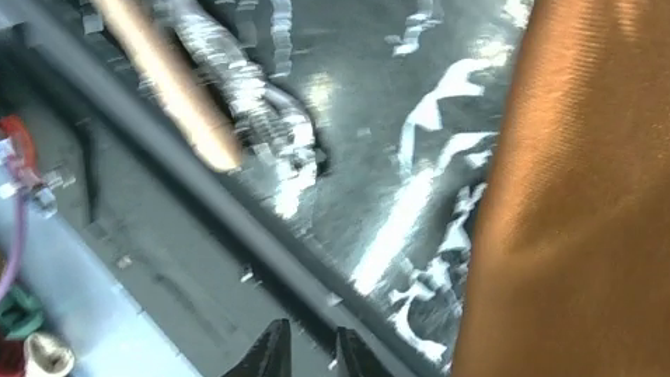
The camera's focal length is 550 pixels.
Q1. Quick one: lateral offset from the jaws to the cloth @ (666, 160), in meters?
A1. Best guess: 0.054 m to the right.

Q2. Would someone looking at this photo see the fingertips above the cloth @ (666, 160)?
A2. No.

